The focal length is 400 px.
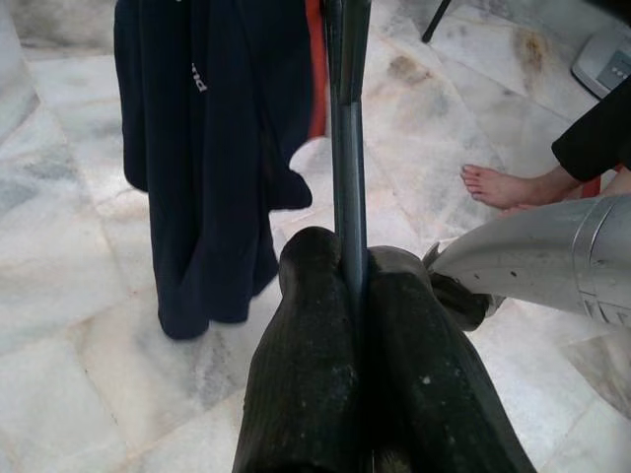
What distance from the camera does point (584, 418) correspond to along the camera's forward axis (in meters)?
0.831

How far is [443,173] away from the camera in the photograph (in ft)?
3.149

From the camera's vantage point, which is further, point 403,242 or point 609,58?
point 609,58

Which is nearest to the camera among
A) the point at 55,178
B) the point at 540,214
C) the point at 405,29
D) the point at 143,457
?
the point at 540,214

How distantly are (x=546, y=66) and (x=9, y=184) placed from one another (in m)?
1.379

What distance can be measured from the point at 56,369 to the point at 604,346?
3.643 feet

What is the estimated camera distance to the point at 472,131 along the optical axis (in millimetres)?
1022

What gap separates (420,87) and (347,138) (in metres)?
1.052

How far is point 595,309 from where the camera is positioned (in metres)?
0.306

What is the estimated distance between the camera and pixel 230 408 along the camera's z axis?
0.706m

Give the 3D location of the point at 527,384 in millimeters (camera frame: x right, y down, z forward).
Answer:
(435, 310, 829)

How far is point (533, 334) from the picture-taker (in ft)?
2.841

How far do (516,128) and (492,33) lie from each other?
1.089 feet

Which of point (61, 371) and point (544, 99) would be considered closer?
point (61, 371)

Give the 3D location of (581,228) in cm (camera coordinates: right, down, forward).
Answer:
(19.7, -0.6, 29.9)

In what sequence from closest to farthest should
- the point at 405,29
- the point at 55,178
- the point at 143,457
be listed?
the point at 143,457
the point at 55,178
the point at 405,29

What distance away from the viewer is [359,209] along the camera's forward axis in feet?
0.272

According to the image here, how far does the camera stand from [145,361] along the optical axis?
708mm

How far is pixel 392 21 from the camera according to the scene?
109.9 centimetres

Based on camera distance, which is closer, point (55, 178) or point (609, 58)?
point (55, 178)

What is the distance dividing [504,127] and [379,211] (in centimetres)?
44.9

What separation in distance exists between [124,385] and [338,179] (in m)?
0.743

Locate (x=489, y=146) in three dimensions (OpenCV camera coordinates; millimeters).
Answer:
(434, -231, 1015)
